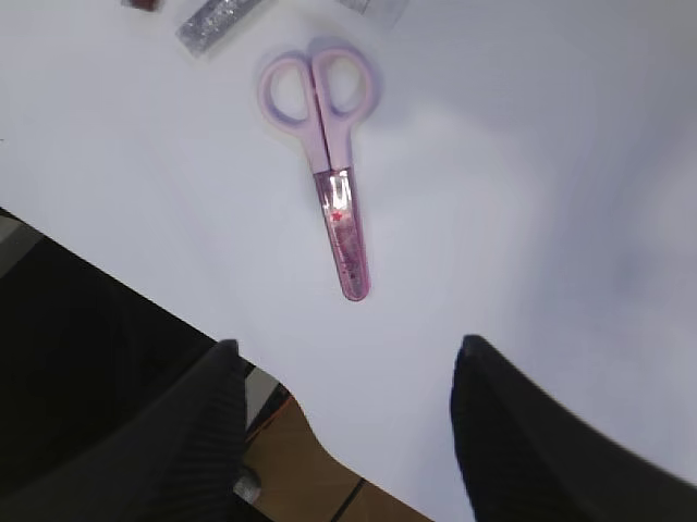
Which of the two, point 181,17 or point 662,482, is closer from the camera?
point 662,482

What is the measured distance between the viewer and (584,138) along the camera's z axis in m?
0.241

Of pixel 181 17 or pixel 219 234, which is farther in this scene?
pixel 219 234

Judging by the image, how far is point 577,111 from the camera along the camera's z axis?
23.8cm

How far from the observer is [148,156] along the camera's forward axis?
26.6 cm

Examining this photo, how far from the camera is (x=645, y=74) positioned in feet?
0.756

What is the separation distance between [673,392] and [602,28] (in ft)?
0.593

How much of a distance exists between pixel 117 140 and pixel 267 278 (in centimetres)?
10.0

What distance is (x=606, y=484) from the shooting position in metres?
0.066

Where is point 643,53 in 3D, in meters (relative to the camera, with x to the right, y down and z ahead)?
(0.124, -0.079, 0.228)

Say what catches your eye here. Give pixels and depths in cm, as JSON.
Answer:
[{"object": "pink scissors", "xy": [327, 163], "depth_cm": 25.5}]

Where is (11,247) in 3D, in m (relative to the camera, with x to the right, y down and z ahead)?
(-0.376, 0.007, 0.597)

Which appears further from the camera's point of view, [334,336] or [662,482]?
[334,336]

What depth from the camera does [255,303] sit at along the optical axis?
283 millimetres

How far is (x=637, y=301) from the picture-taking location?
26.0 centimetres

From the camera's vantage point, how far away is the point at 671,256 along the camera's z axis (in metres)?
0.252

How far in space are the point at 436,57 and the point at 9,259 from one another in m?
0.533

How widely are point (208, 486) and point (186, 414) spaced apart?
1.7cm
